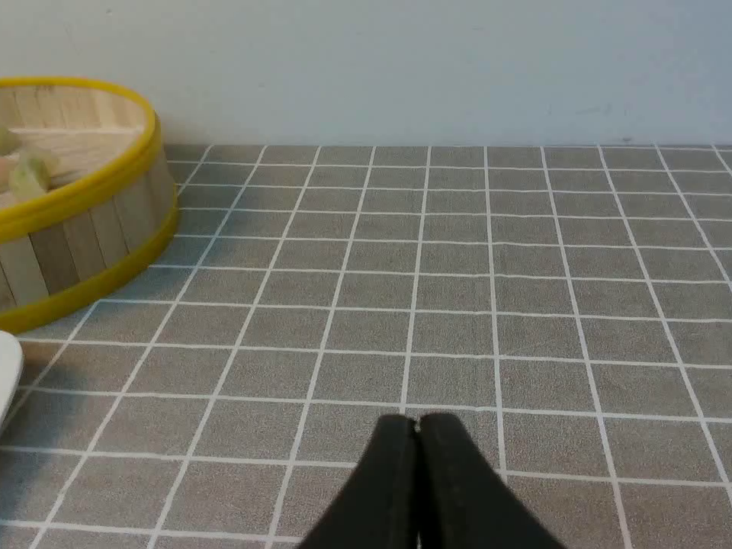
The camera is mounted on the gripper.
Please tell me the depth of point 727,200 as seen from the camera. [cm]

50.4 centimetres

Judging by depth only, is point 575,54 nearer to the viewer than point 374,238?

No

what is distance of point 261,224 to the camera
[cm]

50.1 centimetres

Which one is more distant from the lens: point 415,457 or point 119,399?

Point 119,399

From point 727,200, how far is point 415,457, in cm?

48.9 centimetres

